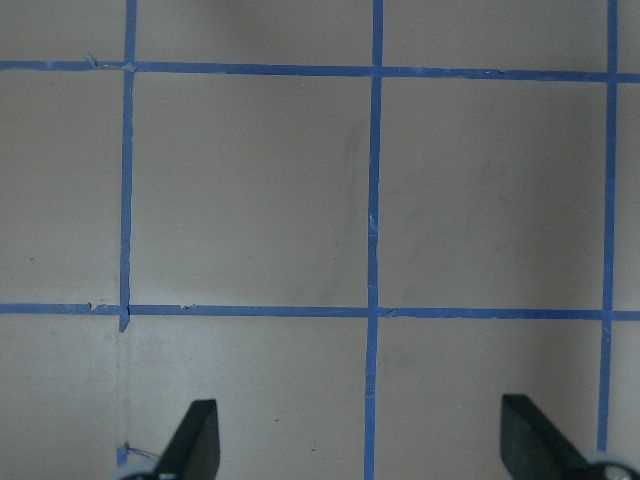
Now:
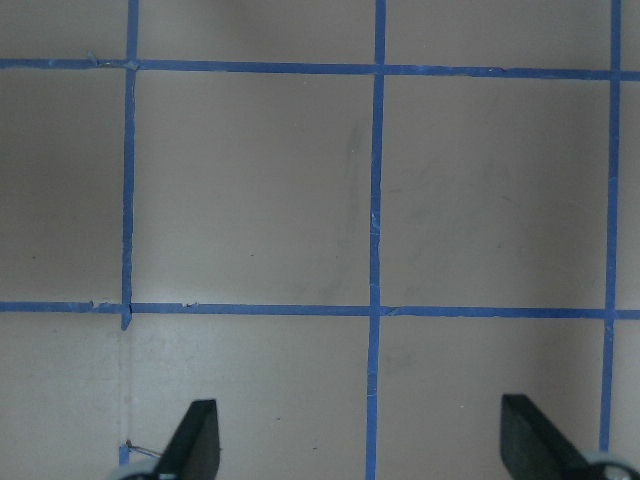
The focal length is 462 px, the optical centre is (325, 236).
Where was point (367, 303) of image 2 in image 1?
[365, 304]
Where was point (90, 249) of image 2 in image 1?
[88, 251]
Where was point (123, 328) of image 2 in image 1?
[121, 330]
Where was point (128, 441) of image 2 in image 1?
[126, 443]
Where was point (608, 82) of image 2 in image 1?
[605, 84]
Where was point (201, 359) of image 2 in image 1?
[199, 361]
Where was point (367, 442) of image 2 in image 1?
[365, 443]
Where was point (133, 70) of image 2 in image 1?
[131, 72]
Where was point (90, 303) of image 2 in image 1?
[88, 305]
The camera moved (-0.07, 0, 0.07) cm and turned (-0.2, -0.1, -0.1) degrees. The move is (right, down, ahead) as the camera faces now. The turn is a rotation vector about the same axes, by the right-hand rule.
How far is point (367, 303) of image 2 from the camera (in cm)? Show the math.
Match in image 1: (365, 304)
Lens distortion: small
Corrected for the turn = (365, 304) rotated by (0.2, 0.1, 0.1) degrees = (366, 302)
Disparity in x = 366 − 367 = -1 px, too small to triangulate
Estimated depth ≈ 46.3 cm
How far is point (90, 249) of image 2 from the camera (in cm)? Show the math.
Match in image 1: (88, 251)
Lens distortion: small
Corrected for the turn = (88, 251) rotated by (0.2, 0.1, 0.1) degrees = (89, 249)
Disparity in x = 89 − 90 = -1 px, too small to triangulate
Estimated depth ≈ 45.6 cm
